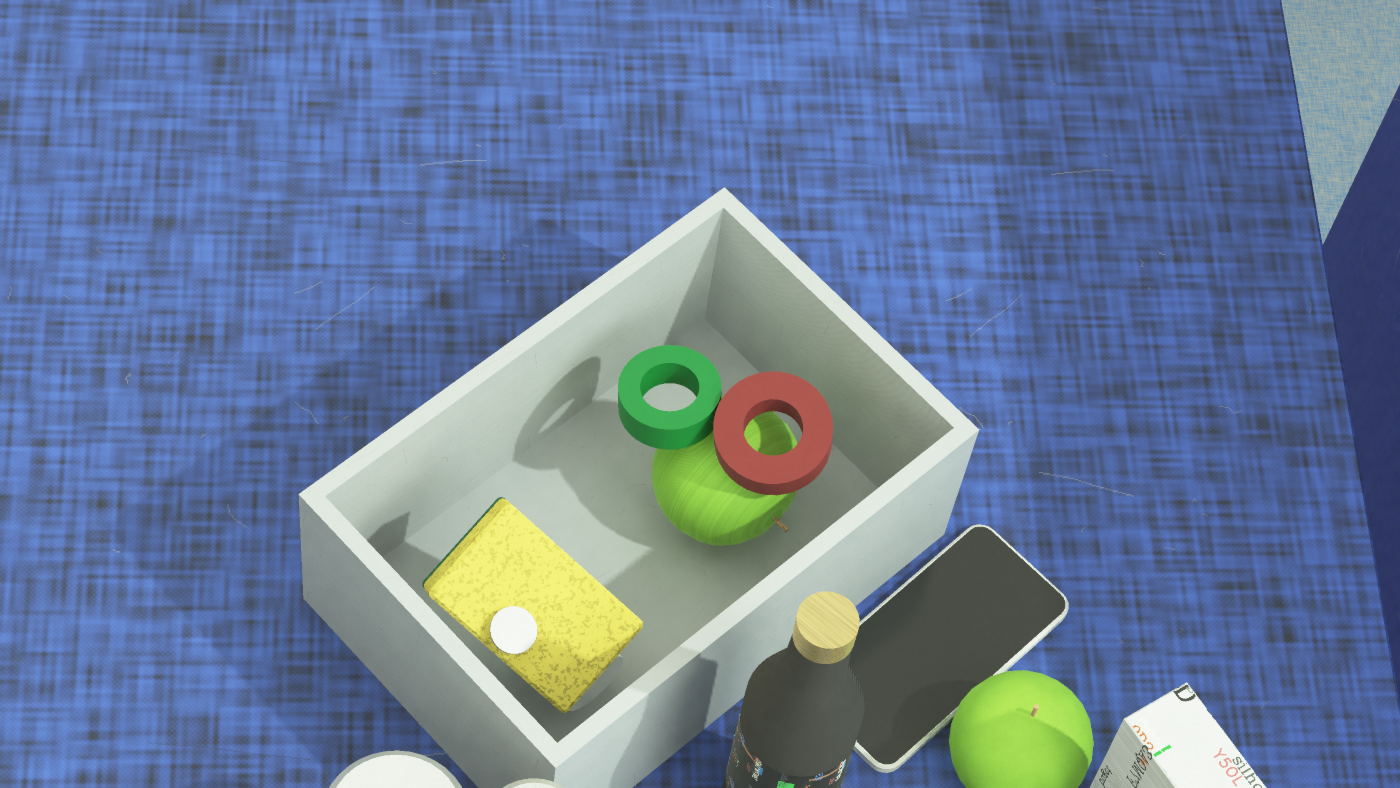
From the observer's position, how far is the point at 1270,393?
183.7cm

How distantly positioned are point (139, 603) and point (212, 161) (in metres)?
0.292

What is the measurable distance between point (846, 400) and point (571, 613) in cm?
21.7

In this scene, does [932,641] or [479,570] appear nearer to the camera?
[479,570]

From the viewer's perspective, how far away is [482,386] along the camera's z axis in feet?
5.442

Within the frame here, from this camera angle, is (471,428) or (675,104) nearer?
(471,428)

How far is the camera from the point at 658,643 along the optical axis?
1717 mm

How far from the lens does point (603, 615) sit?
1.636 metres

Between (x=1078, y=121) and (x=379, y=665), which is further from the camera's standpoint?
(x=1078, y=121)

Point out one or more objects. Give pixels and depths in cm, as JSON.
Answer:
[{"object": "coin", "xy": [513, 630], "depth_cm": 162.1}]

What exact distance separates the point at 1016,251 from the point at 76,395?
0.557m

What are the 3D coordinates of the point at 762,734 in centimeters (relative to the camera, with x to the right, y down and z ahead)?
(3.1, 16.8, 154.4)

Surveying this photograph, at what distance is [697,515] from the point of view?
1697 millimetres

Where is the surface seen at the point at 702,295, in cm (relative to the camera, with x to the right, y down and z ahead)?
(0.1, -5.6, 179.6)

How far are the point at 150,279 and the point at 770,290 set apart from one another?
0.363 meters

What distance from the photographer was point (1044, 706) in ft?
5.394

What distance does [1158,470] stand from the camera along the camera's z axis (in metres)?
1.804

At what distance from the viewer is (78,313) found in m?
1.793
